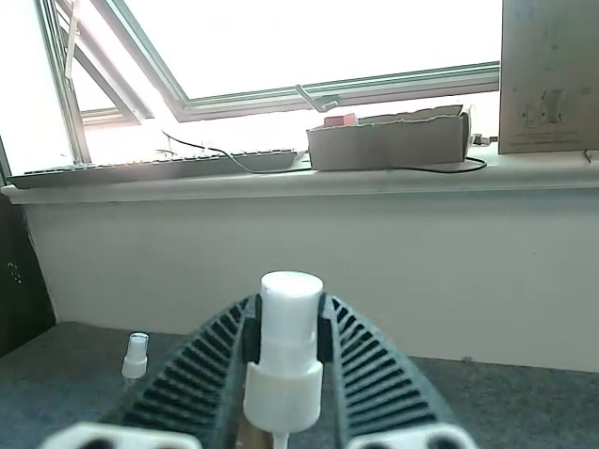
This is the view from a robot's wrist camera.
camera depth of the spot at pixel (195, 235) = 0.649 m
camera proximity the spot at pixel (87, 369) vs the spot at pixel (357, 340) = The spot at pixel (357, 340)
point-to-point distance the spot at pixel (87, 369)–the spot at pixel (16, 136) = 0.437 m
